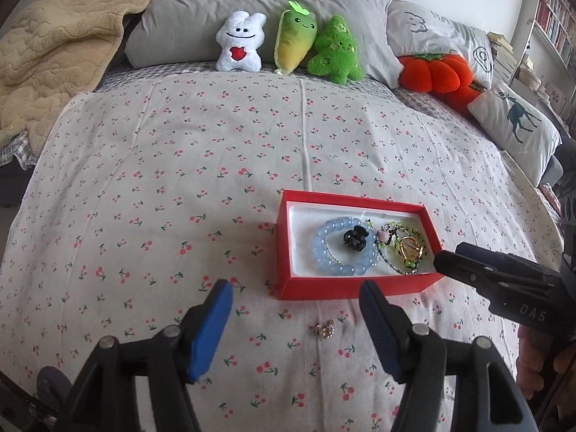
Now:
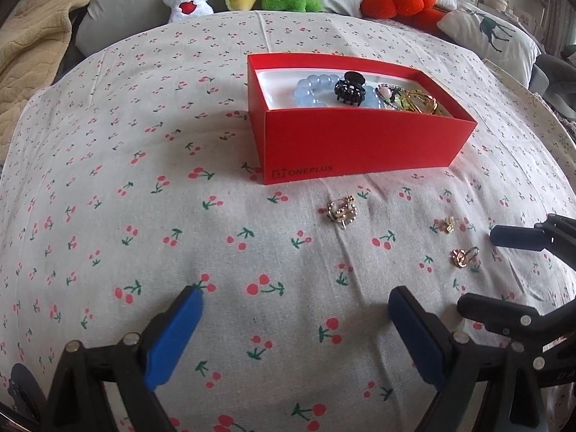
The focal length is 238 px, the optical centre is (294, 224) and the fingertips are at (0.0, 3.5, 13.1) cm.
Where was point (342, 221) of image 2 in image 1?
[322, 336]
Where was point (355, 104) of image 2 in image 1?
[356, 250]
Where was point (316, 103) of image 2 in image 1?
[326, 251]
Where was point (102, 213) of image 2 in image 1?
[156, 292]
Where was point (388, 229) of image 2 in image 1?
[351, 344]
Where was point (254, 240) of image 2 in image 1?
[265, 342]
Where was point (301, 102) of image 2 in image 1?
[315, 250]
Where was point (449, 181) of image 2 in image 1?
[413, 309]
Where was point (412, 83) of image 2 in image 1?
[413, 217]
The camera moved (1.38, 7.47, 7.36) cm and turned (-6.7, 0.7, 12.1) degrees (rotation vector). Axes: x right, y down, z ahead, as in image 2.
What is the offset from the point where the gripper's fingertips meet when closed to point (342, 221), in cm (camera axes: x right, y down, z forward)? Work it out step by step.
Same point in image 1: (322, 336)
Lens distortion: too large to triangulate
Depth by eye ≈ 14.0 cm
Right of the camera = (x - centre x) · depth / focal length = (342 - 294) · 14.0 / 238 = 2.8 cm
Down from the camera = (y - centre y) · depth / focal length = (221 - 224) · 14.0 / 238 = -0.2 cm
Offset = (right, down, depth) - fingertips = (2.8, -0.2, 14.0) - (0.0, 3.5, 13.1) = (2.8, -3.7, 0.9) cm
Between the fingers? no
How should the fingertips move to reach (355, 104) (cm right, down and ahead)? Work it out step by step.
Same point in image 1: (356, 250)
Lens distortion: too large to triangulate
Depth by eye ≈ 15.3 cm
Right of the camera ≈ 4.5 cm
Down from the camera ≈ -8.8 cm
Offset = (right, down, depth) - fingertips = (4.5, -8.8, 15.3) - (0.0, 3.5, 13.1) = (4.5, -12.3, 2.2) cm
Between the fingers? no
